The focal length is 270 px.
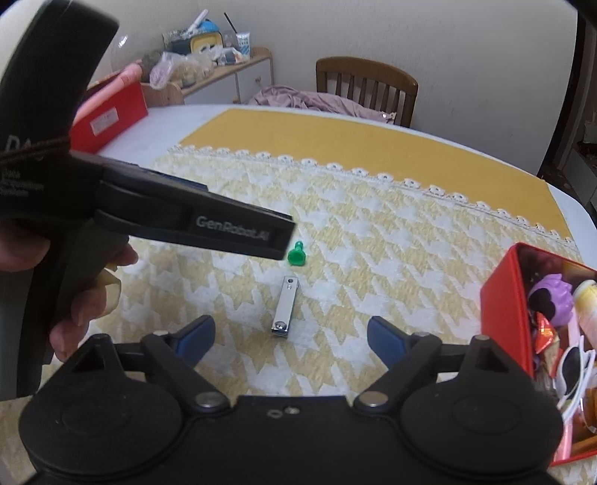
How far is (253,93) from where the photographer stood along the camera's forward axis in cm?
93.4

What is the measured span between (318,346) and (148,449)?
17.5cm

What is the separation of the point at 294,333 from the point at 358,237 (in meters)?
0.119

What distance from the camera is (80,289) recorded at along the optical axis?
10.9 cm

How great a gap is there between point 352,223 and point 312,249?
0.057 meters

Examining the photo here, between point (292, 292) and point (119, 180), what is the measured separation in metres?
0.172

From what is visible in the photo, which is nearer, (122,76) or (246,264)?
(246,264)

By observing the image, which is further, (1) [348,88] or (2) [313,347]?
(1) [348,88]

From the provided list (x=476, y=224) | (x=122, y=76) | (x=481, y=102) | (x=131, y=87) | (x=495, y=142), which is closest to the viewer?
(x=476, y=224)

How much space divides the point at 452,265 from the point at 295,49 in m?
1.104

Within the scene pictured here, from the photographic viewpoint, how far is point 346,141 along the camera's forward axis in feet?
1.328

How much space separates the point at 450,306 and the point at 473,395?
0.193 m

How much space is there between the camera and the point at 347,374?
0.187 metres

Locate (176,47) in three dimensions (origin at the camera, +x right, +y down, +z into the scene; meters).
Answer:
(-0.408, -0.730, 0.710)

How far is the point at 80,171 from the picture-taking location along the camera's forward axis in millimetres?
68

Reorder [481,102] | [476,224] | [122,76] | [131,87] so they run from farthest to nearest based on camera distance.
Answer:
[481,102]
[131,87]
[122,76]
[476,224]

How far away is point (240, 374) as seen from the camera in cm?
18.9

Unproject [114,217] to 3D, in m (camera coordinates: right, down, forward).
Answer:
(-0.061, -0.013, 0.080)

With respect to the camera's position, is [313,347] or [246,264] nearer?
[313,347]

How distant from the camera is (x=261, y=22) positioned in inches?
33.65

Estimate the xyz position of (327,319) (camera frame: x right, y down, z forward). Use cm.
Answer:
(2.8, 5.2, 21.8)

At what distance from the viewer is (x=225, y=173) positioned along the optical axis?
0.360 metres

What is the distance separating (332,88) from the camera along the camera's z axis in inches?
39.53
